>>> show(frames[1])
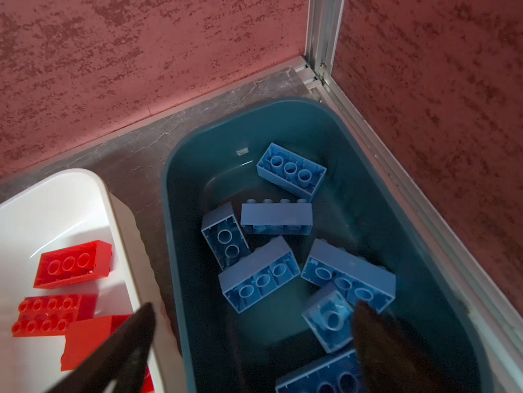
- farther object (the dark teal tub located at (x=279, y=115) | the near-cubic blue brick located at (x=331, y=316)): The dark teal tub.
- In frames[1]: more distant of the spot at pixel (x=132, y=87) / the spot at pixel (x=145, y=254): The spot at pixel (x=132, y=87).
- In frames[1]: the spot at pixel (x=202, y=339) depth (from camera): 15.2 centimetres.
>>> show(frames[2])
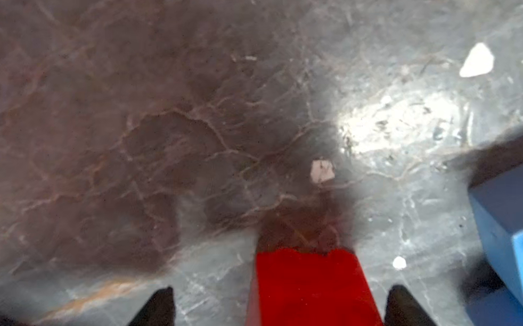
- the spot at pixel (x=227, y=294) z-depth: 12.0 centimetres.
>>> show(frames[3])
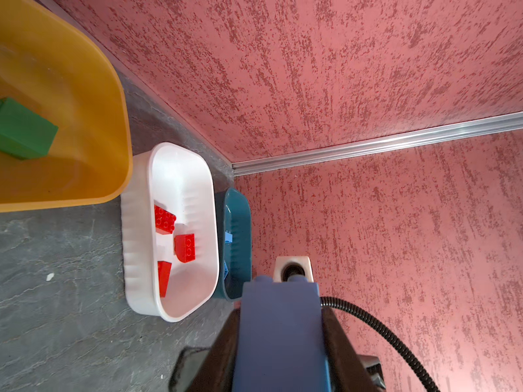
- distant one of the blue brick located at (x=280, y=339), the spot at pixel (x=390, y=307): The spot at pixel (x=390, y=307).
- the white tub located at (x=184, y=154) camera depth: 38.8 centimetres.
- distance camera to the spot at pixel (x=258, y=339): 8.0 centimetres.
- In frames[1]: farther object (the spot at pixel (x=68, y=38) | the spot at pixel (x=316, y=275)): The spot at pixel (x=68, y=38).
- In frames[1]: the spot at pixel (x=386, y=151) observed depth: 30.9 centimetres.
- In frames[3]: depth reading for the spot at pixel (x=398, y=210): 62.1 centimetres.
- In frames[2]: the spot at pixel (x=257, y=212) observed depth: 10.5 centimetres.
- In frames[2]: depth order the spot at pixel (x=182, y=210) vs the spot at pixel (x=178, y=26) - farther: The spot at pixel (x=182, y=210).
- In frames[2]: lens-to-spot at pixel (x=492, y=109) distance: 9.5 centimetres.
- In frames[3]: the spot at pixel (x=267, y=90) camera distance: 44.6 centimetres.
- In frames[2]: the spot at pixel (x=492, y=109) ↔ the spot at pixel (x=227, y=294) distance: 9.3 centimetres.
